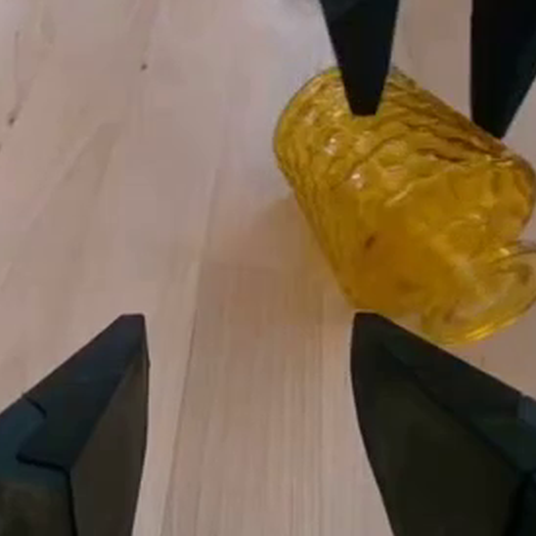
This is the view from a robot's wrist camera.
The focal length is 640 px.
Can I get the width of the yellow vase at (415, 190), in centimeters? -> 7.0 cm
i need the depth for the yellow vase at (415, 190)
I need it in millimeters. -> 195 mm
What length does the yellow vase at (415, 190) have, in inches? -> 4.3 in
